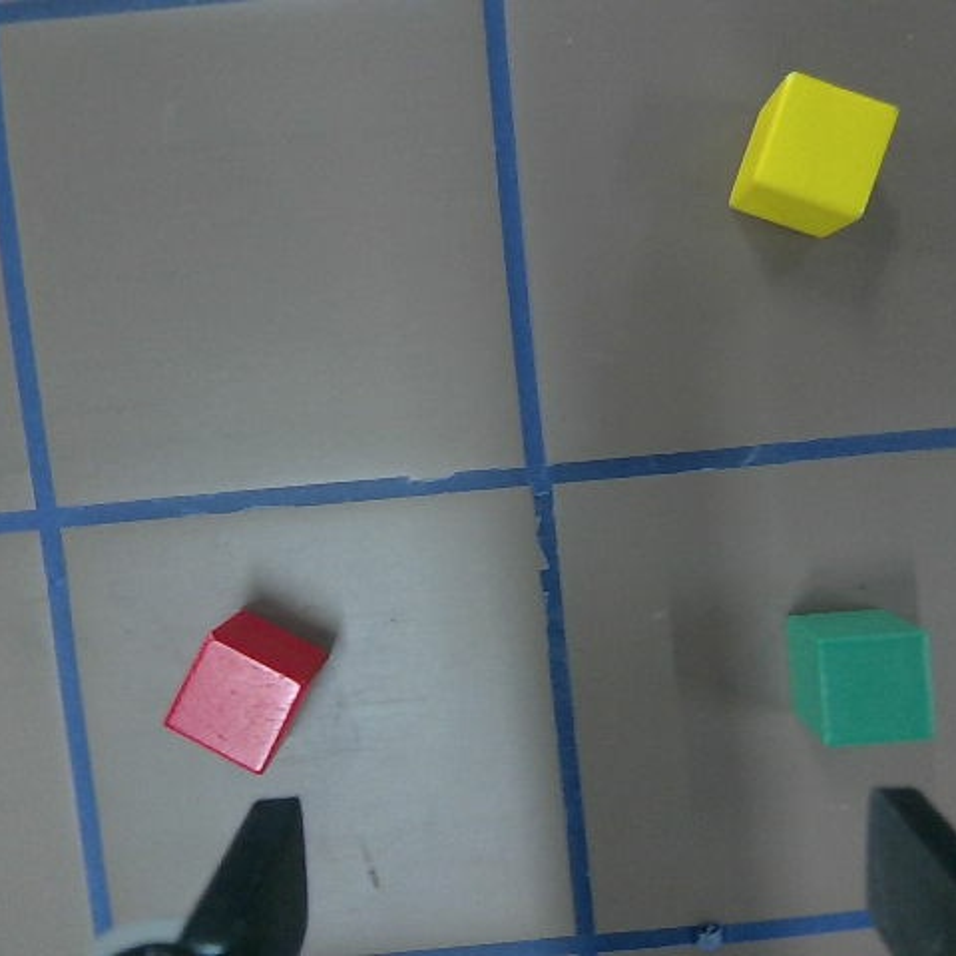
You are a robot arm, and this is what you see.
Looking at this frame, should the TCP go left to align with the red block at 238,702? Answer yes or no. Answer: Yes.
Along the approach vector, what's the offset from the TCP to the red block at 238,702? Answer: 23.4 centimeters.
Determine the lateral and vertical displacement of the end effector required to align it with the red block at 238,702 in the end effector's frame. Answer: Left: 12.9 centimeters and down: 6.3 centimeters.
